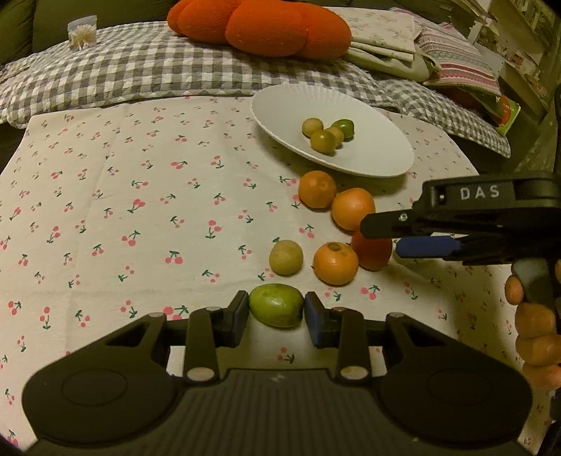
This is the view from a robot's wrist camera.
is the yellowish fruit at (286, 256) thinner than 6 cm across
Reply YES or NO. -> YES
Of the red tomato and the grey checked blanket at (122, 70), which has the smaller depth? -> the red tomato
As seen in the photo, which lies farther from the camera: the green fruit at (276, 304) or the white plate? -> the white plate
